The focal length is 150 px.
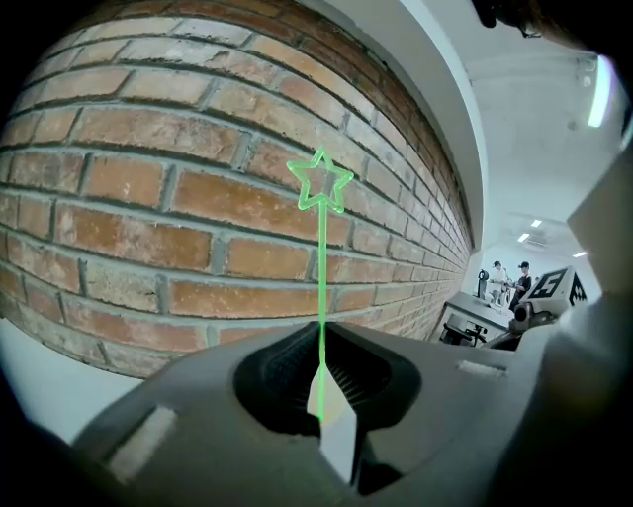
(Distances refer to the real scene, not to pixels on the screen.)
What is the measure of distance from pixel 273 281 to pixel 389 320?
39.1cm

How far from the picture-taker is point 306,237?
0.652 ft

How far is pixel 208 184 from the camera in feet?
0.412

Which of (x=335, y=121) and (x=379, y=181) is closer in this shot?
(x=335, y=121)

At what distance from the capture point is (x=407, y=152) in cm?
28.7

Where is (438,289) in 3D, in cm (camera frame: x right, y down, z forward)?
(69.3, 21.7, 70.4)

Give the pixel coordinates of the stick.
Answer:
(321, 288)

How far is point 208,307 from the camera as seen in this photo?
15.0 centimetres

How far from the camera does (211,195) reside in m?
0.130

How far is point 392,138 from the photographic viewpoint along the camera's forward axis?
24.9cm

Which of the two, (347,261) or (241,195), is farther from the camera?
(347,261)

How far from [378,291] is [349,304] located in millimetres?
92

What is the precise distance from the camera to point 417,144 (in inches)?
12.02

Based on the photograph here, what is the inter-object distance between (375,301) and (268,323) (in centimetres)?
24.8

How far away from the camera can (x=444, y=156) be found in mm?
423

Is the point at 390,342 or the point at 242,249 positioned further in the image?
the point at 242,249

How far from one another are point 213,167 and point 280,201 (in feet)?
0.272

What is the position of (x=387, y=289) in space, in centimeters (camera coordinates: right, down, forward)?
(17.5, 9.5, 34.9)
